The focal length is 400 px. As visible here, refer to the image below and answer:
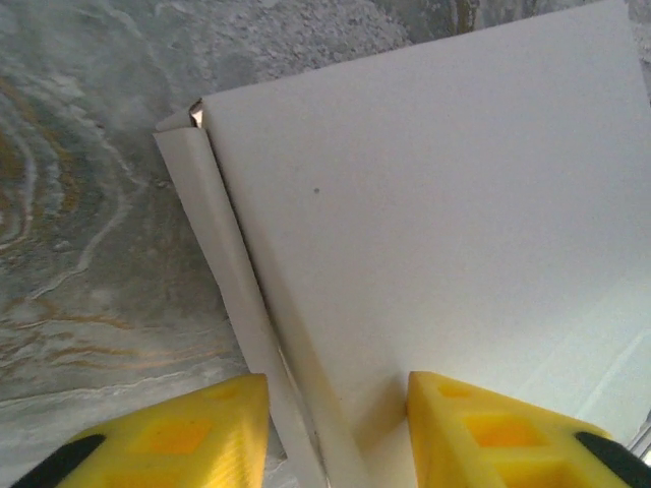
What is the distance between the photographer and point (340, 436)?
95 millimetres

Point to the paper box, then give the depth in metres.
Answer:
(437, 203), 0.114 metres

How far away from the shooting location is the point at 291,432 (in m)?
0.12

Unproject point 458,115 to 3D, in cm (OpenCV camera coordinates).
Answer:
(3.9, -3.9, 12.1)

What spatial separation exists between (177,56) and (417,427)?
0.338 ft

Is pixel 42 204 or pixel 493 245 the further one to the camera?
pixel 493 245

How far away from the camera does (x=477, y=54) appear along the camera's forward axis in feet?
0.42

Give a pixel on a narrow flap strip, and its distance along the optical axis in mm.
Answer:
(219, 264), 101 mm

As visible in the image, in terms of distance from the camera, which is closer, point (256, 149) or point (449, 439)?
point (449, 439)

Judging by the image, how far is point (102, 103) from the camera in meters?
0.09

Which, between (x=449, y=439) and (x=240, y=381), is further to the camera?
(x=240, y=381)

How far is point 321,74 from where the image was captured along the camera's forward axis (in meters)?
0.10

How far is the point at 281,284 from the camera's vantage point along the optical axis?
8.8 cm

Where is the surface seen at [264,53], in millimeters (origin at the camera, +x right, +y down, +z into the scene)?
(-18, -54, 111)

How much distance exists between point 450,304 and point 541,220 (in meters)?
0.05

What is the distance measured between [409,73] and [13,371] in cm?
12.3

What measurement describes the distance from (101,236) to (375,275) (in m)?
0.07

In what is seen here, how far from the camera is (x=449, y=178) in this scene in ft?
0.38

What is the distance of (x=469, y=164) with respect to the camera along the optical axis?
0.12 meters
